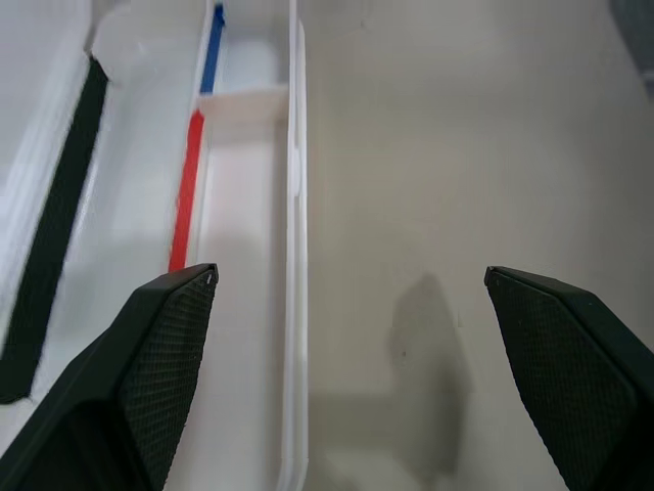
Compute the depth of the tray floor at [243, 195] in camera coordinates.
14 cm
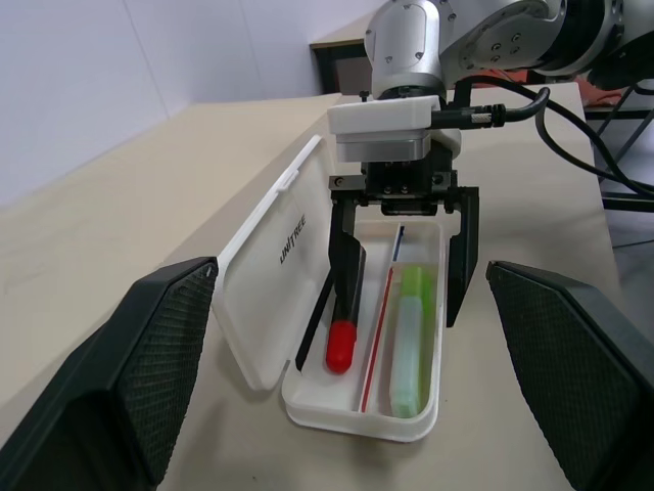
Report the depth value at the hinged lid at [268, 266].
23 cm
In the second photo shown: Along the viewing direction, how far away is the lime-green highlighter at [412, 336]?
25 cm
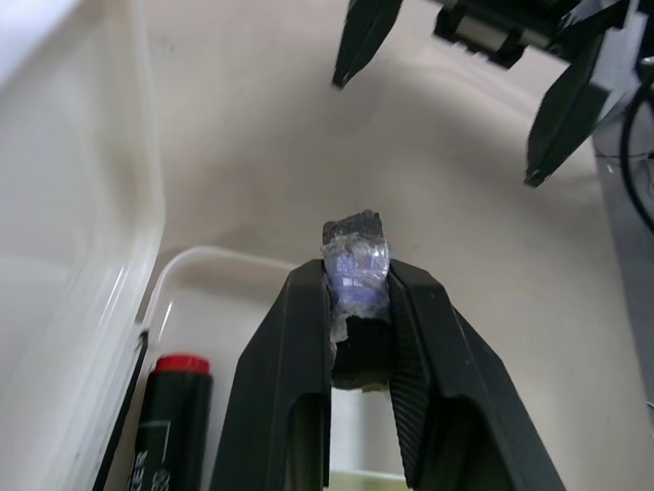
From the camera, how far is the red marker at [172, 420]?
11 cm
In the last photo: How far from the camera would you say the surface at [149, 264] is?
14 cm
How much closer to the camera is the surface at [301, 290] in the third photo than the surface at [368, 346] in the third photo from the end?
4 cm
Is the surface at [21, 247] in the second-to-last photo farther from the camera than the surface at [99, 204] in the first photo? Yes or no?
Yes
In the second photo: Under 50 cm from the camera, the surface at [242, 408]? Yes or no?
Yes
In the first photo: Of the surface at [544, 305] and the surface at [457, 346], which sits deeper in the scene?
The surface at [457, 346]
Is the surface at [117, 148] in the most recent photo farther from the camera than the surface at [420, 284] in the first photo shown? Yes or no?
Yes
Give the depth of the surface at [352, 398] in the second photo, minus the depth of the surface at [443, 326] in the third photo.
15 cm
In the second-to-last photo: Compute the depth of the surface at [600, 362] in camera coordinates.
6 cm
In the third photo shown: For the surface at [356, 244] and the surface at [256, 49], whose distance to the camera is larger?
The surface at [256, 49]
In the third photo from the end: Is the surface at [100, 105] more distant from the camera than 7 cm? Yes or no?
Yes
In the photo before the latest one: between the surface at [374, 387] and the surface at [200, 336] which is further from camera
The surface at [374, 387]
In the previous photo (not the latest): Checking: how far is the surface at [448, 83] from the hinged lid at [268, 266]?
16 cm
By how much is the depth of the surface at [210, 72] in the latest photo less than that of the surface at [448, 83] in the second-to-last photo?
7 cm
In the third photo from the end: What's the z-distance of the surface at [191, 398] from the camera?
8 cm
